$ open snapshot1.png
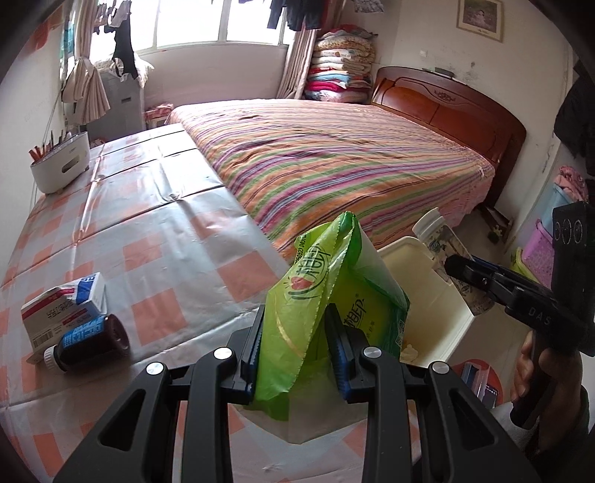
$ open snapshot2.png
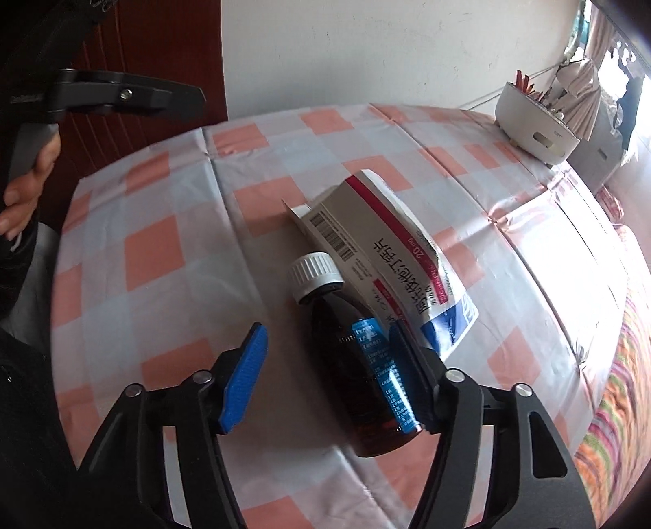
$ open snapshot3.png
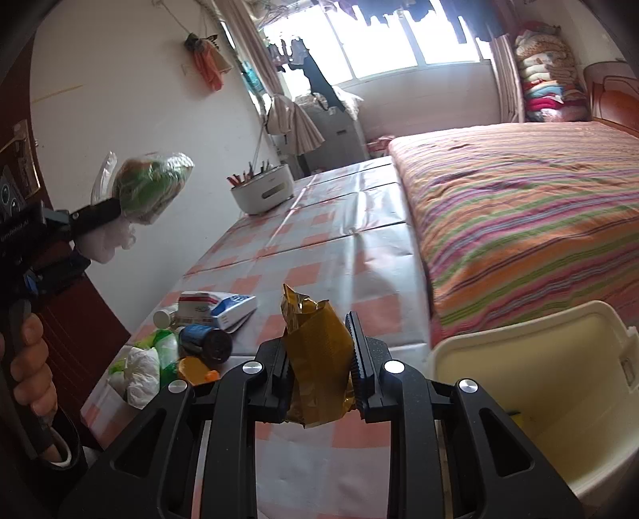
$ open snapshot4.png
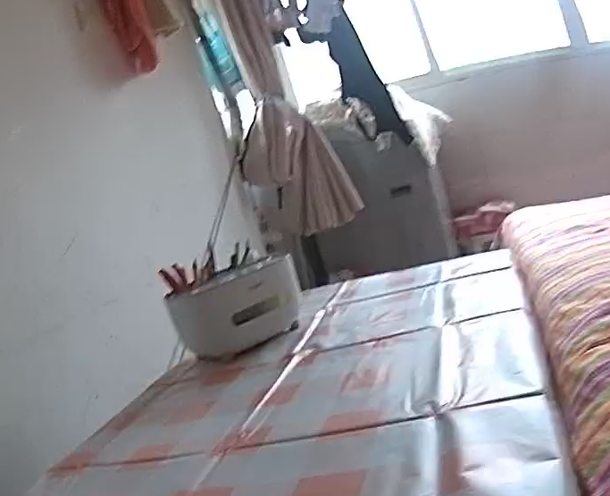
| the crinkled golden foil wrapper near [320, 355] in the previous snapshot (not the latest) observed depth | 3.3 inches. |
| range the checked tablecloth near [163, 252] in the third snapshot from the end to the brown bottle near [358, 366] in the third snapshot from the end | 6.8 inches. |
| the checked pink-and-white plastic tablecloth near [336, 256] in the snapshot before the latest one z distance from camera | 15.5 inches. |
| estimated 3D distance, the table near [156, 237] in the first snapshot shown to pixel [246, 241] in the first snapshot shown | 5.4 inches. |
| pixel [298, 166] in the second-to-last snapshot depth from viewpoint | 80.1 inches. |
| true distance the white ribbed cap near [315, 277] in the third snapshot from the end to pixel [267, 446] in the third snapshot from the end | 4.3 inches. |
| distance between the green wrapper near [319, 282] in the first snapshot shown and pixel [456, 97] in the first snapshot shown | 94.3 inches. |
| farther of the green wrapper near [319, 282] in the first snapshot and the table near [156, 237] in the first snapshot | The table. |
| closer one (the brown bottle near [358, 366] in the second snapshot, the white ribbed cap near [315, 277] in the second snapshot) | The brown bottle. |
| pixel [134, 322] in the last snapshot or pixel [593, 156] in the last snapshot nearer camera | Pixel [134, 322] in the last snapshot. |
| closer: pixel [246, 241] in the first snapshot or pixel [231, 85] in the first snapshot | Pixel [246, 241] in the first snapshot. |
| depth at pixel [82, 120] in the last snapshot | 45.2 inches. |
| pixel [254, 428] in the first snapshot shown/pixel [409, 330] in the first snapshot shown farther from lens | Pixel [409, 330] in the first snapshot shown. |
